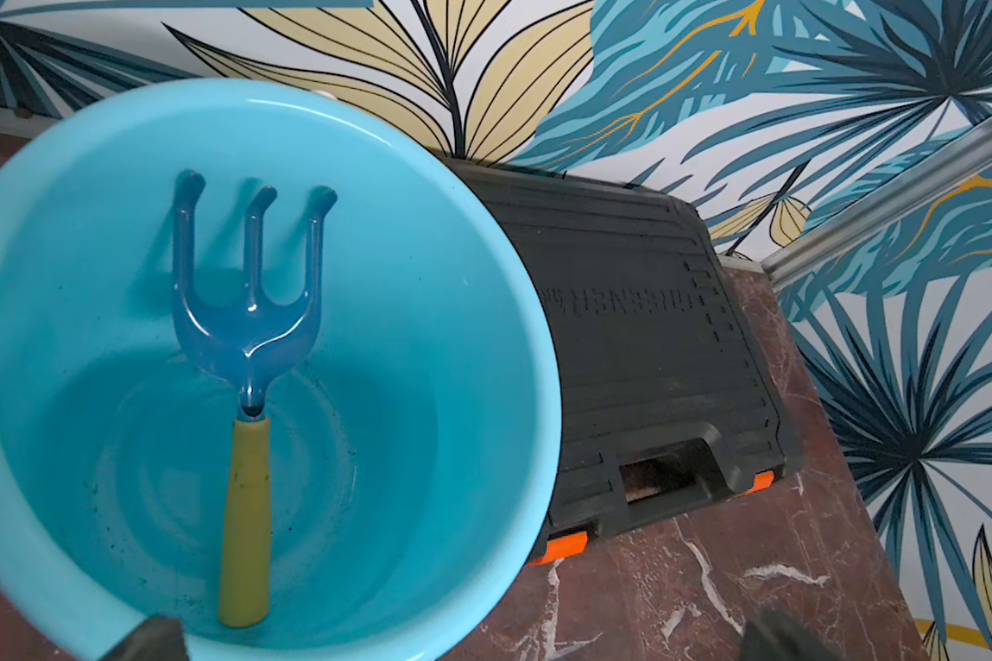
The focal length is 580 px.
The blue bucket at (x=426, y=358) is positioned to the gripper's left.
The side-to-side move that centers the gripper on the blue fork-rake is 102 mm to the left.
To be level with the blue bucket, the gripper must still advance 213 mm.
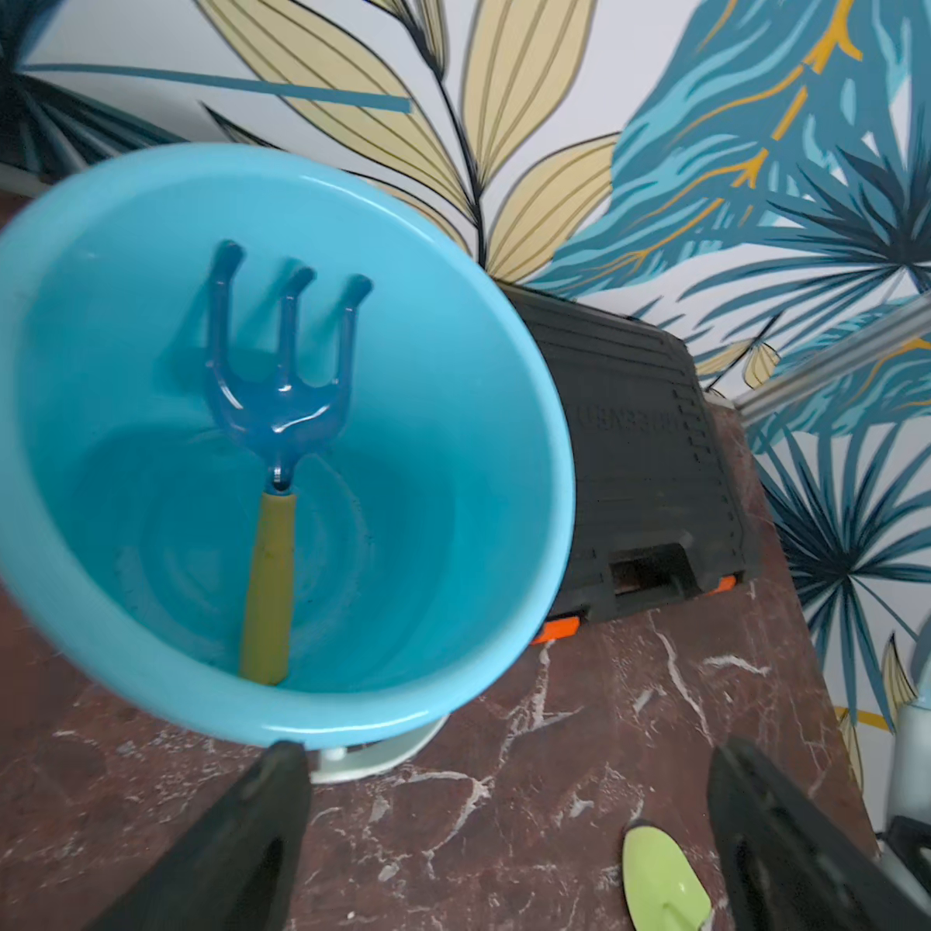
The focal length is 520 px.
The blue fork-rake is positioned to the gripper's left.
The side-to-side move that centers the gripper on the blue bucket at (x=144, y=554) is 200 mm to the left.
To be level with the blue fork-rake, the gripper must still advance 181 mm.
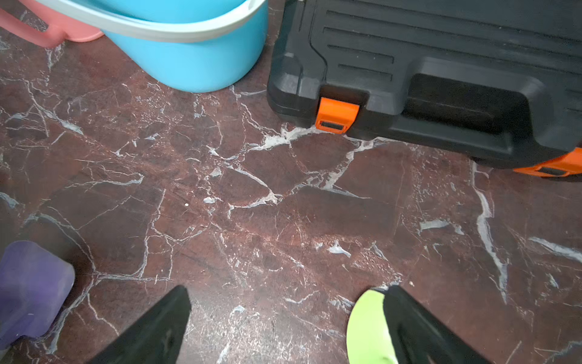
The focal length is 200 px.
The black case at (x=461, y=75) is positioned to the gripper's right.
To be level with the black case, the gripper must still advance 146 mm.
